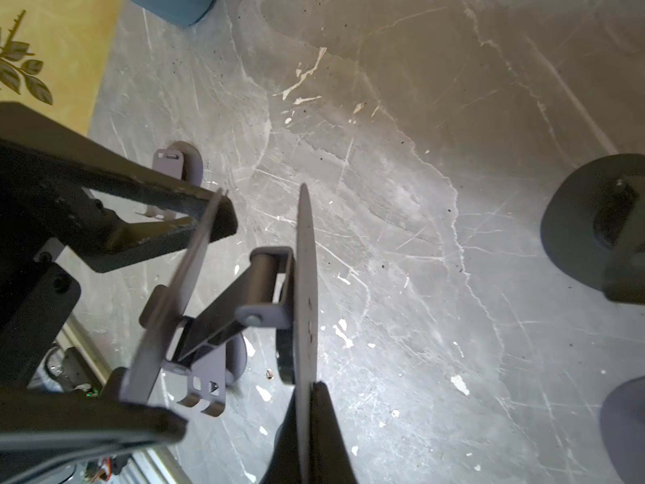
How far is the spot at (596, 136) from where the picture was taken? Tell me briefly. The depth of the spot at (596, 136) is 19.4 cm.
depth from camera for the spot at (103, 347)
Tell me briefly. The spot at (103, 347) is at a depth of 39.8 cm.
The spot at (550, 418) — depth? Answer in a sentence. The distance between the lens and the spot at (550, 418) is 20.0 cm.
Depth estimate for the spot at (256, 429), please. Use a full sentence. The camera's distance to the spot at (256, 429) comes out to 29.1 cm.
quick check: the spot at (223, 116) or the spot at (429, 168) closer to cam? Answer in a sentence. In the comparison between the spot at (223, 116) and the spot at (429, 168), the closer to the camera is the spot at (429, 168).
